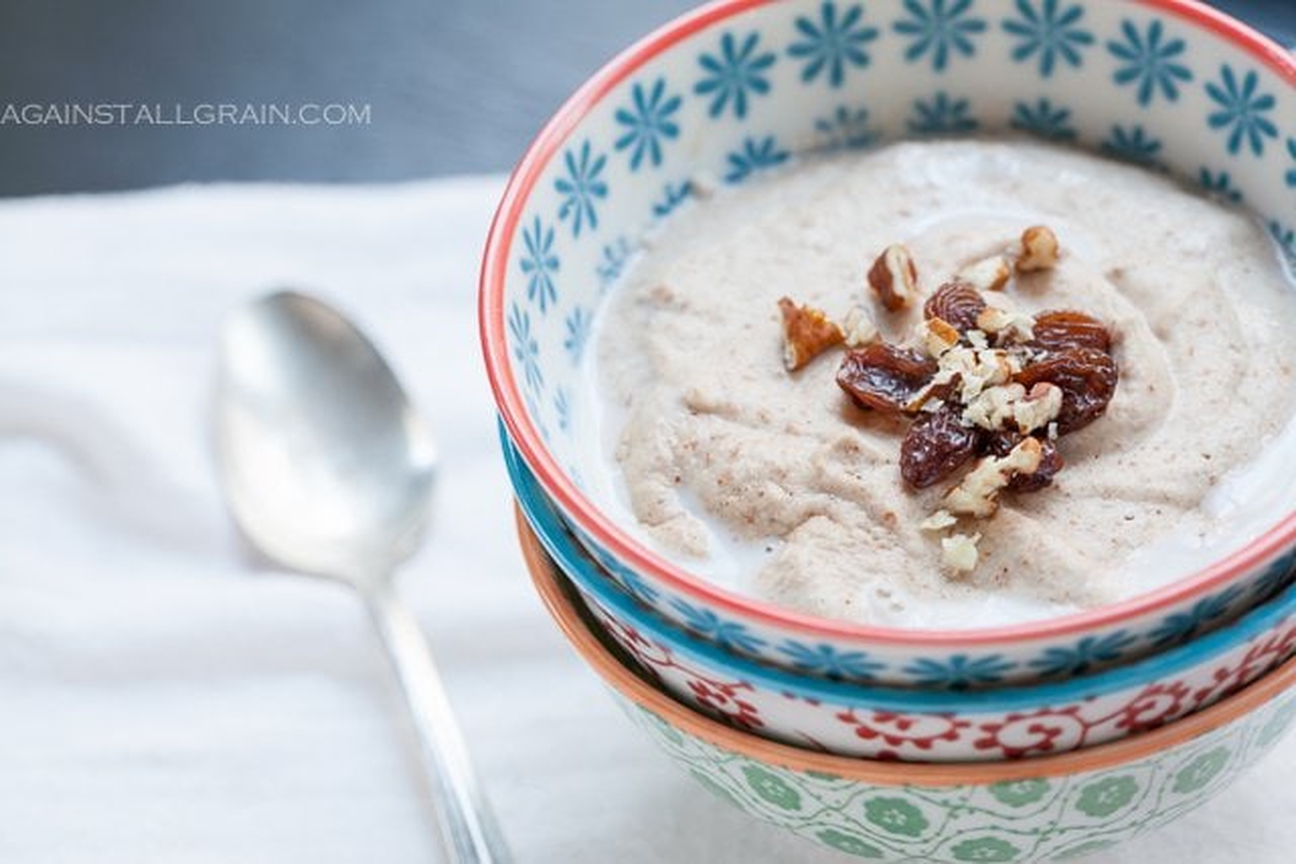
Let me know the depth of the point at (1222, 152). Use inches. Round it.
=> 18 inches
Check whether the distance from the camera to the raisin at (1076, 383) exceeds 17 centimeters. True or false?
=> True
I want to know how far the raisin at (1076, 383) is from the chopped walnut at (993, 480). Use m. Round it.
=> 0.02 meters
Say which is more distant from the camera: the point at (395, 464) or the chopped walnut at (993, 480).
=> The point at (395, 464)
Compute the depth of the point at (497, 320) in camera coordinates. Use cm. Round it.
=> 42 centimeters
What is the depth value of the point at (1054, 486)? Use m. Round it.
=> 0.41 meters
